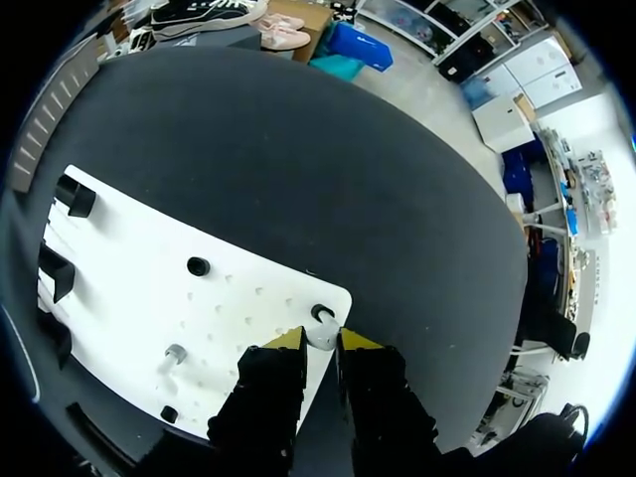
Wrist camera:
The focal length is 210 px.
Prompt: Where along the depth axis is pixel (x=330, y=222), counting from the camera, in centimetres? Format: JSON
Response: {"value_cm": 14.7}

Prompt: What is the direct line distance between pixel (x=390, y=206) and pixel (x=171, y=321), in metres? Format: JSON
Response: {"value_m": 0.183}

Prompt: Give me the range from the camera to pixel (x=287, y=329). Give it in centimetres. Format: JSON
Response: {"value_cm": 12.5}

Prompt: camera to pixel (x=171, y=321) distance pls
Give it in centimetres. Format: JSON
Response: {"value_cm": 10.2}

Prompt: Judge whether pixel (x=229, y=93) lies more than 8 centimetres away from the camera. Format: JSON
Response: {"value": true}

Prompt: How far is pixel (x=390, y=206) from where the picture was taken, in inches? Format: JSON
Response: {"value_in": 6.5}

